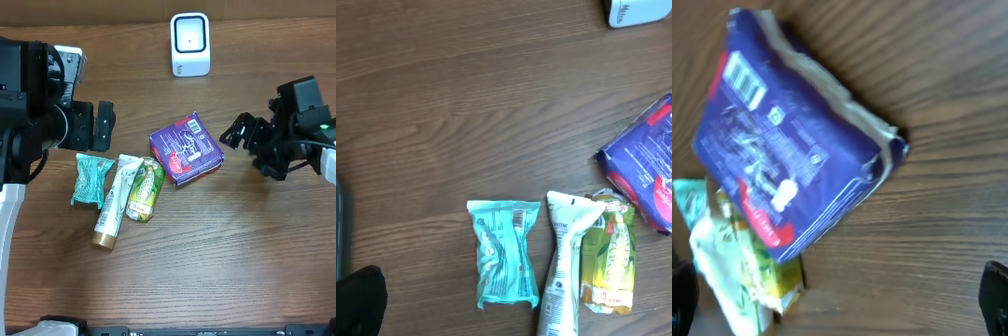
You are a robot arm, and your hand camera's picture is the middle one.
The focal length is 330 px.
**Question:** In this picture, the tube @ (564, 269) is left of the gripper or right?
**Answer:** right

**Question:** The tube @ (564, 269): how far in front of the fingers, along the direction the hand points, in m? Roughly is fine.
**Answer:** about 0.19 m

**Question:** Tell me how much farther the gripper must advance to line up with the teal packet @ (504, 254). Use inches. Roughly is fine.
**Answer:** about 9 in

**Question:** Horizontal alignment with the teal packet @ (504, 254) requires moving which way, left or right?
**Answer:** left

